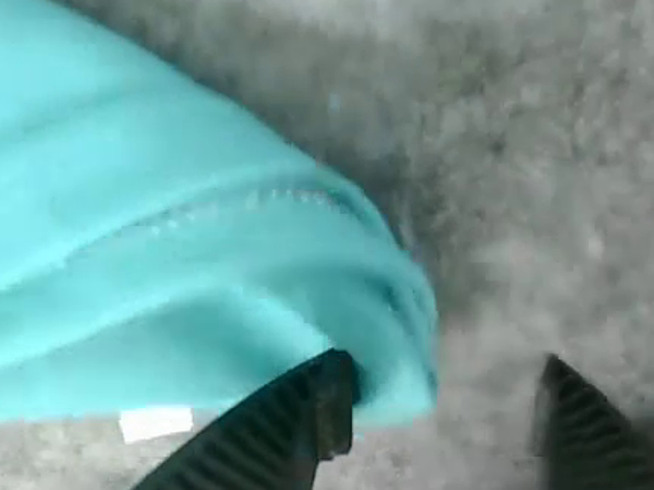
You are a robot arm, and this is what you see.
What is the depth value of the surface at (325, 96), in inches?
Approximately 4.3 inches.
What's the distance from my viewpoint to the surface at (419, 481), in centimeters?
Somewhere near 15.3 centimeters.
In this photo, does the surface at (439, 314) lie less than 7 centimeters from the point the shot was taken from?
nope
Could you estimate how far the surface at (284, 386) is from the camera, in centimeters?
That's 11.7 centimeters.
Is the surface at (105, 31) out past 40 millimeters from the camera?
yep
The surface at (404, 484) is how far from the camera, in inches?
It's 6.1 inches away.
